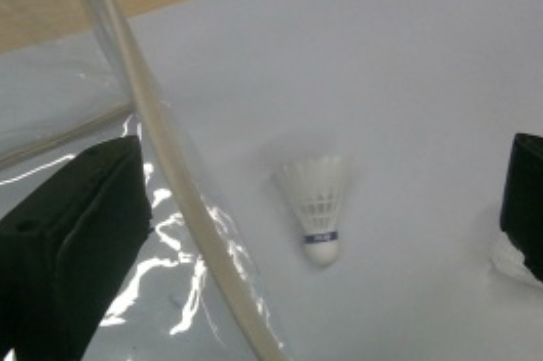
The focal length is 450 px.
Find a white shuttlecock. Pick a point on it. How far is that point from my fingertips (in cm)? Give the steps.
Where the fingertips would meet: at (319, 161), depth ≈ 11.4 cm
White shuttlecock: at (312, 179), depth ≈ 31.7 cm
Forward = object depth - fingertip depth = 31.7 - 11.4 = 20.3 cm
Right of the fingertips ≈ 1.2 cm
Down from the fingertips ≈ 2.7 cm
Straight-line distance = √(forward² + right² + down²) = √(20.3² + 1.2² + 2.7²) = 20.5 cm
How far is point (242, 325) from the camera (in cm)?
11.7
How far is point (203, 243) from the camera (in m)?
0.12
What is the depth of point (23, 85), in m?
0.35
